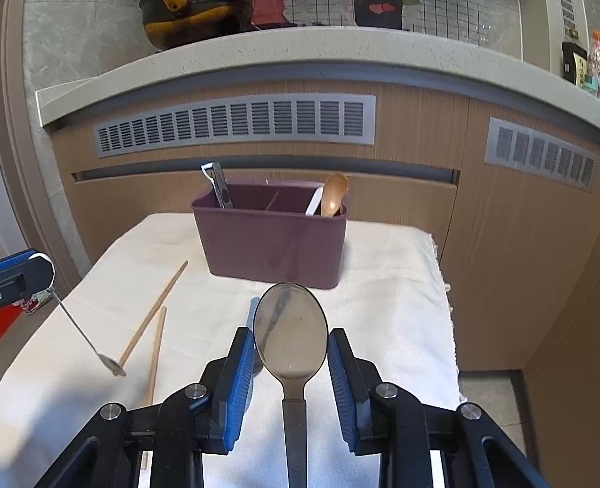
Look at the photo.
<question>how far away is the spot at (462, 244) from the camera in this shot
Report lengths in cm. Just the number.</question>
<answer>47.6</answer>
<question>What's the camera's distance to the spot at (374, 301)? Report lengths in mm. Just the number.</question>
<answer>326</answer>
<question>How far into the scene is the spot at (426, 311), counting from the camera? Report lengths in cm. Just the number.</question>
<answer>30.3</answer>
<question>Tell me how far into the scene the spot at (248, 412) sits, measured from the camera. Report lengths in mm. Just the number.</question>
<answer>216</answer>
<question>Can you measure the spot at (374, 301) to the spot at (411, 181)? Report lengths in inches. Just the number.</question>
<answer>9.0</answer>
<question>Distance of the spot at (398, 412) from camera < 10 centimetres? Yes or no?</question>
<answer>yes</answer>
